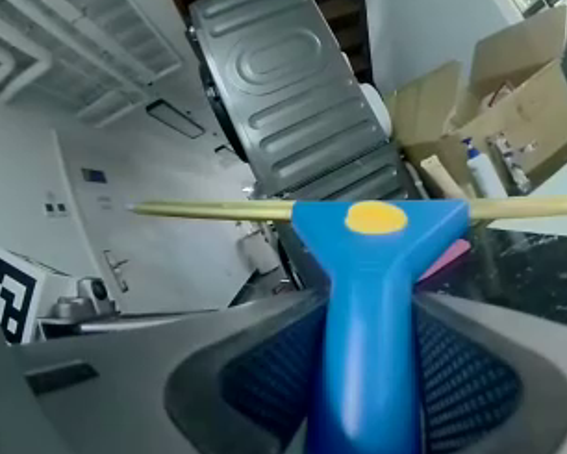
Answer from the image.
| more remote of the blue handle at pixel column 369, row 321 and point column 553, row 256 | Point column 553, row 256 |
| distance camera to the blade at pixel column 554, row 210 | 102mm |
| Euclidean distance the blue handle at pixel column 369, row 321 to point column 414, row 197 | 917mm |
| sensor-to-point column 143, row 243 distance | 2629mm |
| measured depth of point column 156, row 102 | 2524mm |
